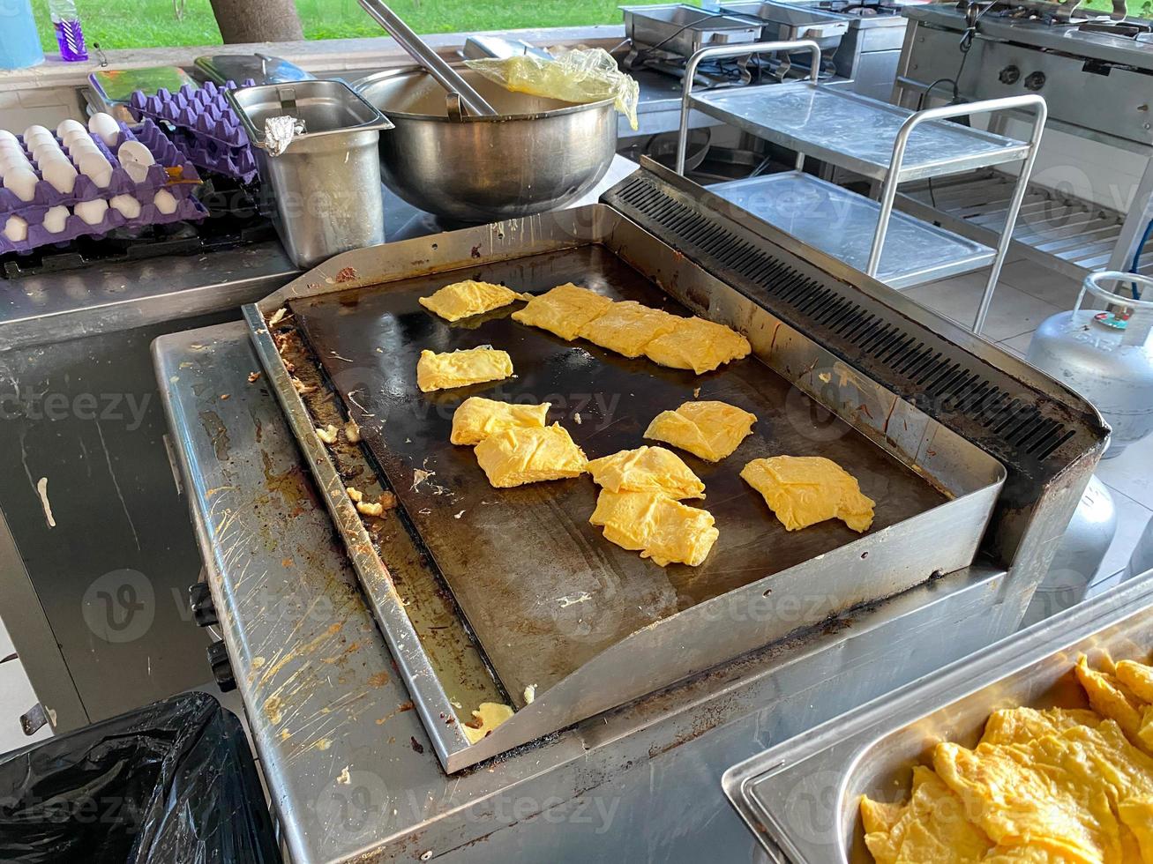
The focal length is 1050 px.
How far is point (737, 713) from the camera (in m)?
1.04
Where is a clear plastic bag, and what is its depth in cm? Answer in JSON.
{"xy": [565, 78], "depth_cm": 169.5}
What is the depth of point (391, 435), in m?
1.24
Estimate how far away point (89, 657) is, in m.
1.63
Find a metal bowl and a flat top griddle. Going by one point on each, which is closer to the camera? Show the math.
Metal bowl: pixel (487, 147), depth ≈ 152.5 cm
Flat top griddle: pixel (543, 525), depth ≈ 113.4 cm
Comparison: 113.4 < 152.5
Closer to the camera: flat top griddle
